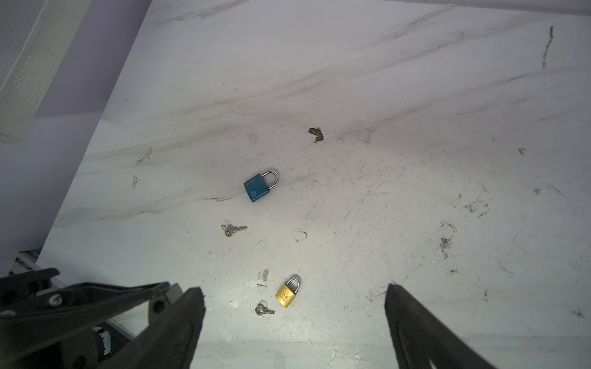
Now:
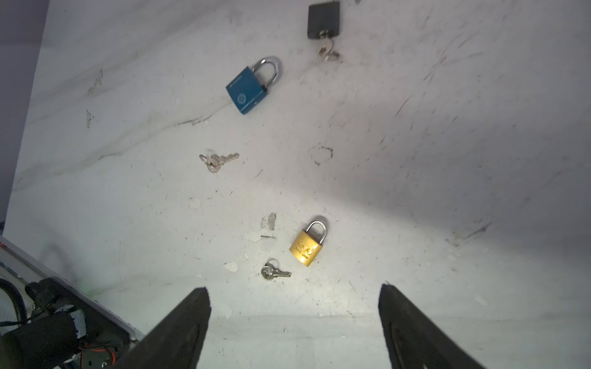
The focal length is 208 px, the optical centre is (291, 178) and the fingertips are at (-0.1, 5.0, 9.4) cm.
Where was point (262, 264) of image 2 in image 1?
[256, 304]
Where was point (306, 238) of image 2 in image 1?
[286, 288]
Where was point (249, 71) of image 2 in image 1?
[259, 176]
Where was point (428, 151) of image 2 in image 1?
[359, 243]
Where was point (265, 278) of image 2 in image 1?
[257, 314]
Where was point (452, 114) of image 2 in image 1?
[372, 223]
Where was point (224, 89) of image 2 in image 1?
[242, 184]
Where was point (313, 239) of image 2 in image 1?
[290, 289]
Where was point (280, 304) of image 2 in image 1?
[266, 332]
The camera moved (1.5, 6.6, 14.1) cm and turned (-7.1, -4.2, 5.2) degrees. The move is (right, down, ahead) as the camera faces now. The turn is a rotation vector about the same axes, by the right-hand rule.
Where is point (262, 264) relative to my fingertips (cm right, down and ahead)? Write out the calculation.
Match in image 1: (256, 304)
Lens distortion: small, but non-square pixels can throw off triangulation
Depth by eye ≈ 22.6 cm
Right of the camera ≈ -3.2 cm
Down from the camera ≈ 8.8 cm
From the fingertips = (right, down, depth) - fingertips = (-3.2, 8.8, 22.6) - (-0.1, 5.0, 9.4) = (-3.1, 3.8, 13.2) cm
Would closing now pinch that exact spot? no
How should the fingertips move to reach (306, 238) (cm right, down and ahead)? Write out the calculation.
Match in image 1: (286, 288)
Lens distortion: small, but non-square pixels can throw off triangulation
Depth by eye ≈ 20.2 cm
Right of the camera ≈ 1.4 cm
Down from the camera ≈ 5.4 cm
From the fingertips = (right, down, depth) - fingertips = (1.4, 5.4, 20.2) - (-0.1, 5.0, 9.4) = (1.5, 0.4, 10.8) cm
Would closing now pinch that exact spot? no
